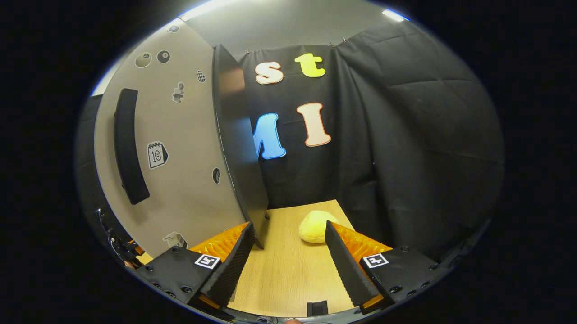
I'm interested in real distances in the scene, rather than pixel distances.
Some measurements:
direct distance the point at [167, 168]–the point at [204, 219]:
13.0 cm
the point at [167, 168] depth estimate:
15.4 cm
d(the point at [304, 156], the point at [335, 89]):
53.1 cm
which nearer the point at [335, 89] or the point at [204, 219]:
the point at [204, 219]
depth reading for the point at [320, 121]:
79.9 cm
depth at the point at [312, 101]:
78.6 cm
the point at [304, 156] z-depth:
82.6 cm
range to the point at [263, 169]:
82.9 cm
